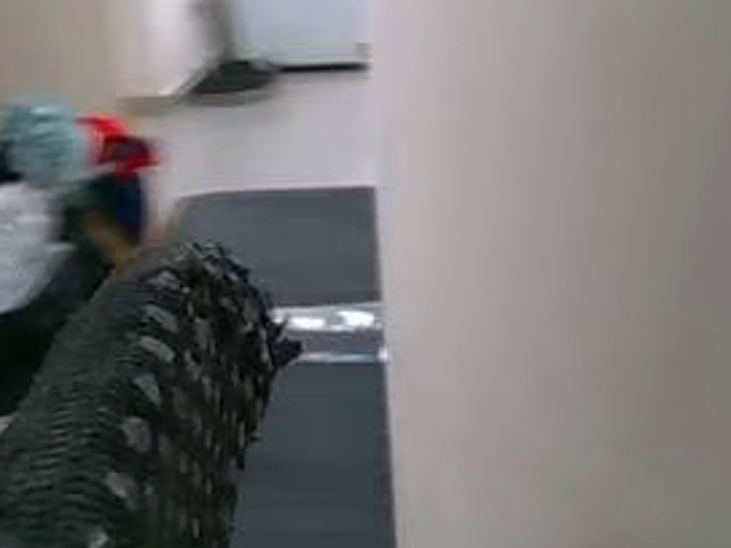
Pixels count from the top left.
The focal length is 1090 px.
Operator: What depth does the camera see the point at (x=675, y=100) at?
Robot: 2.0 inches
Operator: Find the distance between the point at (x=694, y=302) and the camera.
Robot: 2.1 inches
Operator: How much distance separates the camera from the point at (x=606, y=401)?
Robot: 2.3 inches
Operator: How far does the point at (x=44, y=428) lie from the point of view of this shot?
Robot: 2.7 inches
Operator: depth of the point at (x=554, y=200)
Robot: 2.3 inches
